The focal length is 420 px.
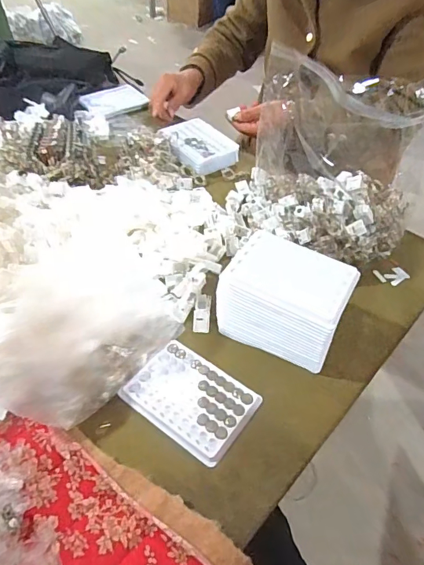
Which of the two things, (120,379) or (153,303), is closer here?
(120,379)

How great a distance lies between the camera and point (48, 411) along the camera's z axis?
416 millimetres

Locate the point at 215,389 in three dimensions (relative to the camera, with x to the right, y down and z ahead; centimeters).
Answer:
(0.3, 11.7, 46.0)

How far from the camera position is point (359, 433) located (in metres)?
1.198

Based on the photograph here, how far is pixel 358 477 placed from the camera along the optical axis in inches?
43.99

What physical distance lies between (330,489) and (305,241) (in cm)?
81.7

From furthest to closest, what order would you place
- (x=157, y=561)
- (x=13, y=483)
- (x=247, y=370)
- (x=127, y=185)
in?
(x=127, y=185)
(x=247, y=370)
(x=13, y=483)
(x=157, y=561)

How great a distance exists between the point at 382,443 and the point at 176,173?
960 mm

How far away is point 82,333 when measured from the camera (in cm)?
45.4

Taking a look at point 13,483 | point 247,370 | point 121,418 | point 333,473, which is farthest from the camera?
point 333,473

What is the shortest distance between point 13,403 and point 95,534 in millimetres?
138

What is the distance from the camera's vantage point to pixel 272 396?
0.469m

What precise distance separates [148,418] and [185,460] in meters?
0.058

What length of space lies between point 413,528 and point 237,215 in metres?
0.945

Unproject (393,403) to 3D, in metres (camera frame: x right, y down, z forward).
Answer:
(0.554, 0.370, 1.284)

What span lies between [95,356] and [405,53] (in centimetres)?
78.8

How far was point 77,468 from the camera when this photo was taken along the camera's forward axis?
1.300ft

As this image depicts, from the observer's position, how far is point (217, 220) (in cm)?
64.8

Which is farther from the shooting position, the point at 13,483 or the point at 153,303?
the point at 153,303

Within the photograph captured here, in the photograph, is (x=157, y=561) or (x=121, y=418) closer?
(x=157, y=561)

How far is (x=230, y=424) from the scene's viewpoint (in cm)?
43.5

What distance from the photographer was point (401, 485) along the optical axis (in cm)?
112.7

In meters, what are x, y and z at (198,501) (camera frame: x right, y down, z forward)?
(-0.012, 0.205, 0.394)
